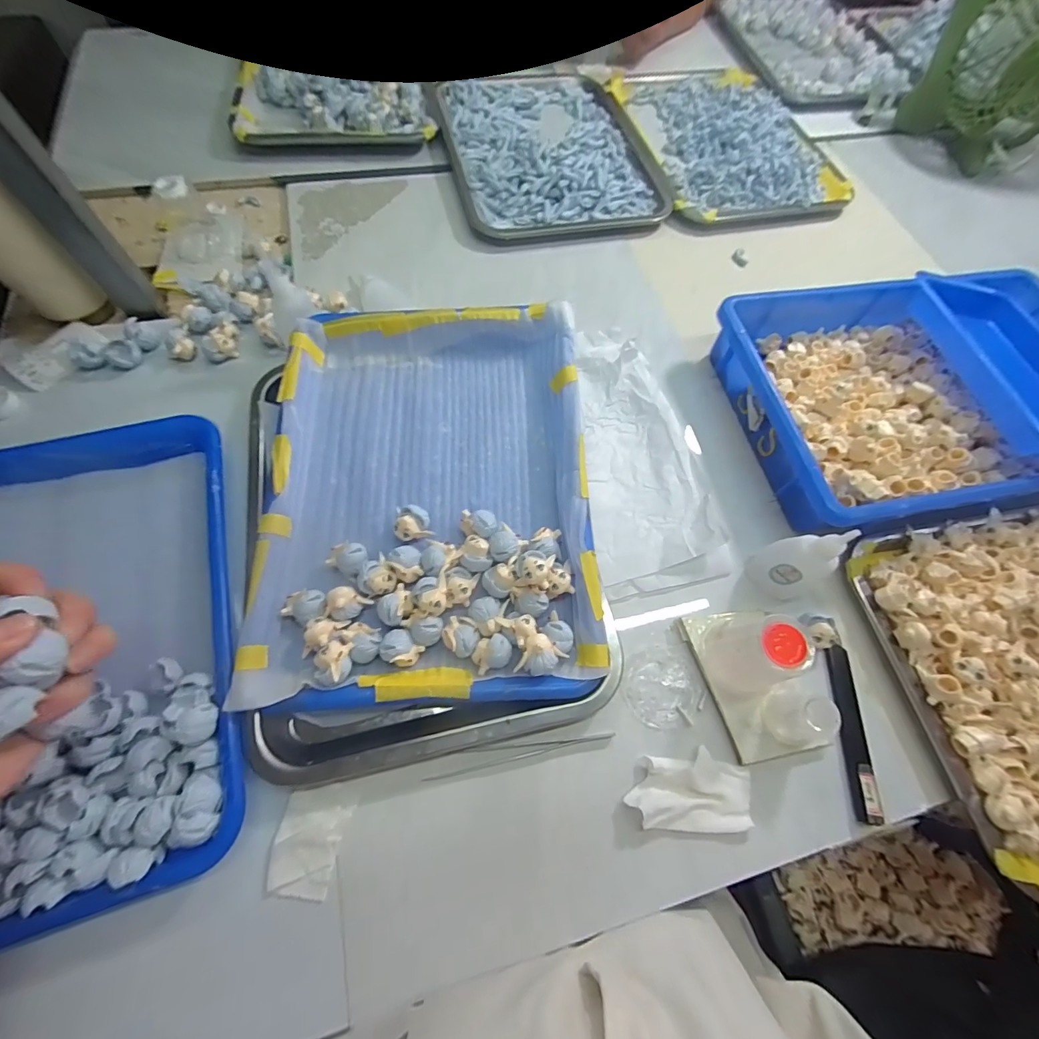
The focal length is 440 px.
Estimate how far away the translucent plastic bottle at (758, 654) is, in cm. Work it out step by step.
Edges: (703, 654), (814, 654)
True size: about 7.8 cm
Size in pixels = 814 - 703 = 111 px
Distance = focal length * true size / size in pixels = 440 * 7.8 / 111 = 30.9 cm
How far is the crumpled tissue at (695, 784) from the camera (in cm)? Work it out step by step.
Edges: (623, 797), (750, 796)
True size: about 8.6 cm
Size in pixels = sqrt((750 - 623)^2 + (797 - 796)^2) = 127 px
Distance = focal length * true size / size in pixels = 440 * 8.6 / 127 = 29.8 cm
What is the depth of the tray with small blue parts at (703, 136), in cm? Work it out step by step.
Edges: (586, 71), (853, 197)
True size: about 43.0 cm
Size in pixels = sqrt((853 - 586)^2 + (197 - 71)^2) = 295 px
Distance = focal length * true size / size in pixels = 440 * 43.0 / 295 = 64.1 cm
